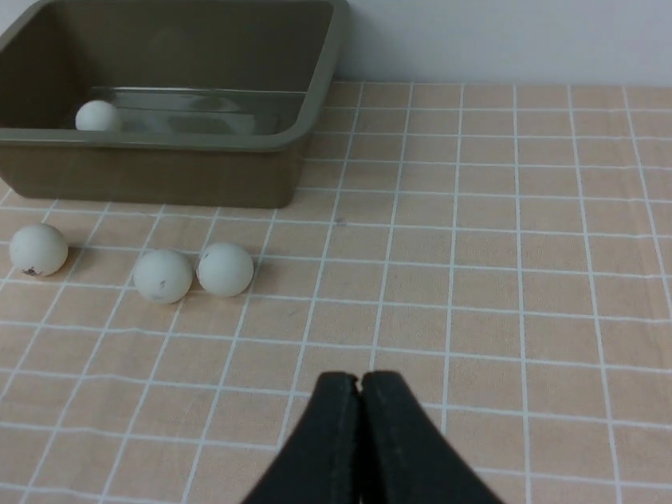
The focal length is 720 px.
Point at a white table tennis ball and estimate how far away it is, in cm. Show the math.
Pixel: (38, 247)
Edge pixels: (34, 224), (42, 276)
Apparent span = sqrt((42 - 34)**2 + (276 - 224)**2) = 53 px
Physical span ~ 3.9 cm
Distance = focal length * physical span / apparent span = 720 * 3.9 / 53 = 53.0 cm
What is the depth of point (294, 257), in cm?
54.6
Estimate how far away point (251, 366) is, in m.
0.478
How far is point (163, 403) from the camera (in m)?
0.464
